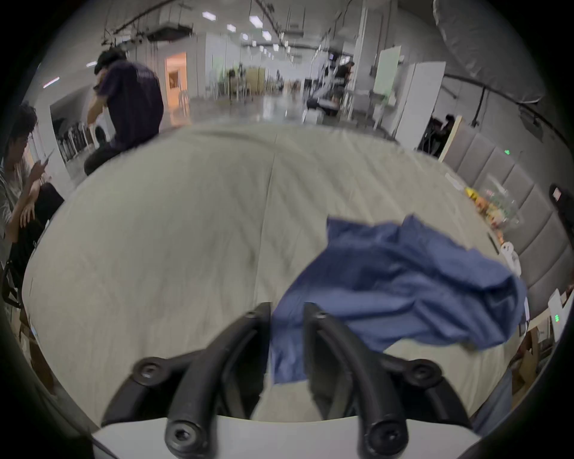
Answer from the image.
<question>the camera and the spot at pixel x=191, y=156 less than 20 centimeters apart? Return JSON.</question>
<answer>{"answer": false}</answer>
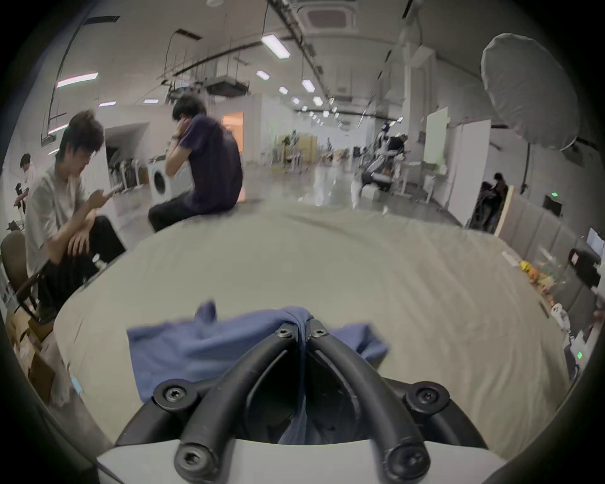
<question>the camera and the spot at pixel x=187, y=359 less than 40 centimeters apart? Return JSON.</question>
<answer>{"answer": true}</answer>
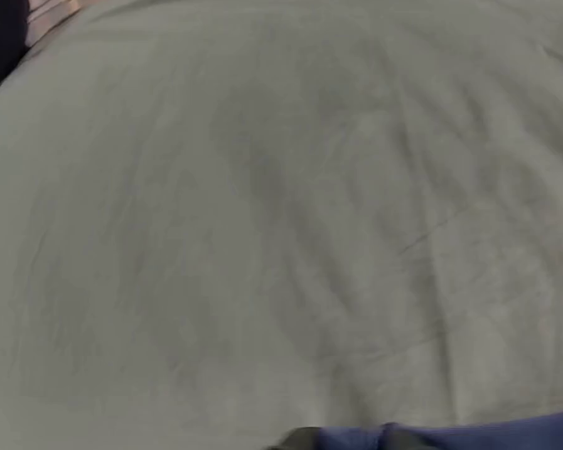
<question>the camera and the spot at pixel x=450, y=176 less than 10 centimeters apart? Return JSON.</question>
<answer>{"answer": false}</answer>
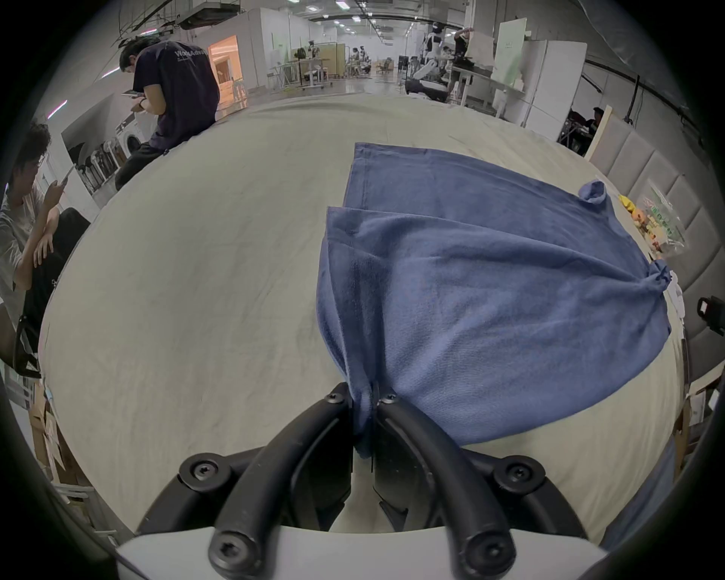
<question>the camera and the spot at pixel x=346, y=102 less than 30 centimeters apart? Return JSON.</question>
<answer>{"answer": false}</answer>
